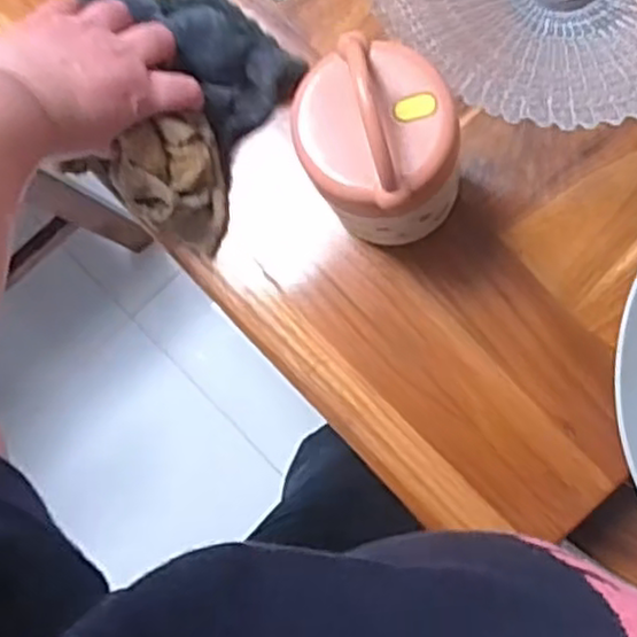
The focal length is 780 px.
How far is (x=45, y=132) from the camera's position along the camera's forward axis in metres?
0.466

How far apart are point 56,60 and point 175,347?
0.924m

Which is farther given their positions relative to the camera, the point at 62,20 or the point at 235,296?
the point at 235,296

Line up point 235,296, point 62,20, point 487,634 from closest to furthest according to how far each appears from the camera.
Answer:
point 487,634 → point 62,20 → point 235,296

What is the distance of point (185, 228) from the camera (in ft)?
1.935

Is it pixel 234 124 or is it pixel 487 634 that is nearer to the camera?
pixel 487 634

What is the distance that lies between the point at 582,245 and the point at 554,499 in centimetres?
18.3

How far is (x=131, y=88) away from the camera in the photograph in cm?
52.6

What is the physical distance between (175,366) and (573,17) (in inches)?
39.73

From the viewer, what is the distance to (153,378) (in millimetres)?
1408

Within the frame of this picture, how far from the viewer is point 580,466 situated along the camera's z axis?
1.708 feet

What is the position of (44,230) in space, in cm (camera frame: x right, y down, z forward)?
(-38.4, -12.2, 122.0)

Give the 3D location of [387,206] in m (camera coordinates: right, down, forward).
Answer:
(0.041, -0.062, 0.441)

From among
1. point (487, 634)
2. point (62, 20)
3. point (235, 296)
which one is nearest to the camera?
point (487, 634)

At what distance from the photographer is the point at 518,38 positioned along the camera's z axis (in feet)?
1.705

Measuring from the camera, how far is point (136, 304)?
140.5cm

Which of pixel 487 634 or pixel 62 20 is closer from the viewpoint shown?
pixel 487 634

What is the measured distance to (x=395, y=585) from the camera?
7.91 inches

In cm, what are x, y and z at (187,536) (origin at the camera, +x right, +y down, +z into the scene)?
(-21.8, 38.1, 137.5)

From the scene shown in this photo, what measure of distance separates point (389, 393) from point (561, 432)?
12.6cm

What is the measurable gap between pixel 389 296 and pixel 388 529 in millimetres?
191

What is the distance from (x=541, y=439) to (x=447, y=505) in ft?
0.269

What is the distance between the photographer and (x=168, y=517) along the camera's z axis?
1388mm
